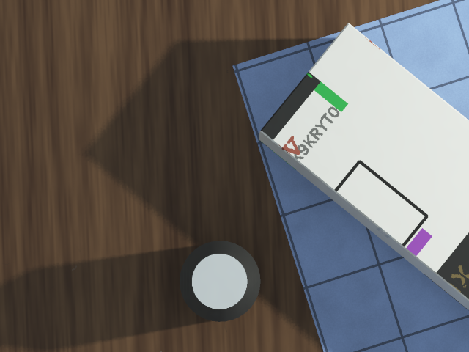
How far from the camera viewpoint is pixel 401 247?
997 mm

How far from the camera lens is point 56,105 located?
105.7 cm

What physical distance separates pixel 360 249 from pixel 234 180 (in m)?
0.085

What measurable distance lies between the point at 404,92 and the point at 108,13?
0.190 m

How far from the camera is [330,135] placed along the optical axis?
0.991 metres

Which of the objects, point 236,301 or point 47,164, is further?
point 47,164

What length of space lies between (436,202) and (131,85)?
199 mm

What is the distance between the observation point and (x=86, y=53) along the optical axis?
1059mm

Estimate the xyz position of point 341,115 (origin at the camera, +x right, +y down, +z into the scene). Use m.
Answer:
(0.059, -0.034, 0.991)

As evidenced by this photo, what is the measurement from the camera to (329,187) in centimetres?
99.0

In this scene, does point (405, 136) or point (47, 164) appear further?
point (47, 164)

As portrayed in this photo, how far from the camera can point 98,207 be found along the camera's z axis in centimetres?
105.4

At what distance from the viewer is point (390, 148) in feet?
3.249

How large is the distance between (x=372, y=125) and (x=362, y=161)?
0.070 feet

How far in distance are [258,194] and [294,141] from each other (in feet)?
0.241

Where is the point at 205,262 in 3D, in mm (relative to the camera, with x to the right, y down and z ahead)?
(-16, 47, 961)

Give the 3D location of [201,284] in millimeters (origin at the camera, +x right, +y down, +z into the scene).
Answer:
(-18, 59, 960)

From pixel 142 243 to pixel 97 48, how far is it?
120mm

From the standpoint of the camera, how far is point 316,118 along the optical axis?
0.991 metres

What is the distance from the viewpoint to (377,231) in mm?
1020
